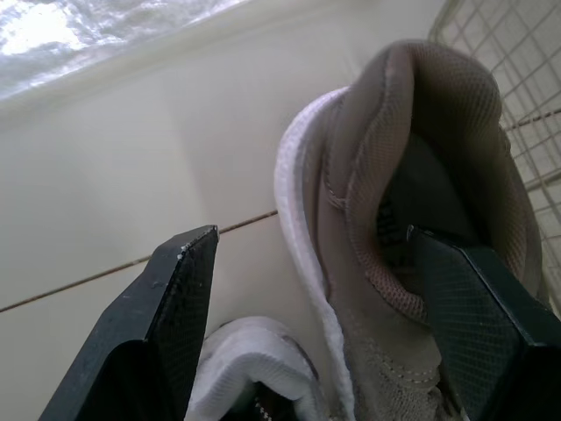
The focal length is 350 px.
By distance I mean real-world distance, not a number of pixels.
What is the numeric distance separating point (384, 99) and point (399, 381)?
0.279 feet

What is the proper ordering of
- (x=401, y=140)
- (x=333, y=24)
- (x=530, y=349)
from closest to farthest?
(x=530, y=349) → (x=401, y=140) → (x=333, y=24)

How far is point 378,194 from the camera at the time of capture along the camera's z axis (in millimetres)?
92

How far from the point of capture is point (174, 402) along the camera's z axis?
66 mm

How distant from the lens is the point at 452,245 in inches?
3.12

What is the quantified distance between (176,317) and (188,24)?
0.199m

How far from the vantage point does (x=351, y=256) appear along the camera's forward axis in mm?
105

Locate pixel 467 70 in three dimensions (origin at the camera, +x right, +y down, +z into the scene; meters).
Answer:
(0.047, -0.036, 0.087)

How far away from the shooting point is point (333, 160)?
107 millimetres

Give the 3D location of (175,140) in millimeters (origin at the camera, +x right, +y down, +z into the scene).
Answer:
(-63, -42, 206)

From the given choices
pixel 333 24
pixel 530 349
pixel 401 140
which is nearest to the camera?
pixel 530 349

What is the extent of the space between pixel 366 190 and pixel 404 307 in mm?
34

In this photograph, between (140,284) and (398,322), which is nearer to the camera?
(140,284)

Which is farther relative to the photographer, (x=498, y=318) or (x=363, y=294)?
(x=363, y=294)

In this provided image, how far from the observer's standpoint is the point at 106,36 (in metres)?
0.203

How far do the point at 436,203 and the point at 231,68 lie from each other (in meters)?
0.156

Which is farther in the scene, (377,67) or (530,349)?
(377,67)

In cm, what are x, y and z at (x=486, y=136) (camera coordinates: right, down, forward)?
(5.5, -2.0, 9.2)

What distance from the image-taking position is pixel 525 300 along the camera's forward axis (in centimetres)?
6.4

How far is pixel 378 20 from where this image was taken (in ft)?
0.724

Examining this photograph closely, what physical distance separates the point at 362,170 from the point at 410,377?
0.067 meters

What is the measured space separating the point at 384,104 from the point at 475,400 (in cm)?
6.7

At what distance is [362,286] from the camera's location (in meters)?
0.105
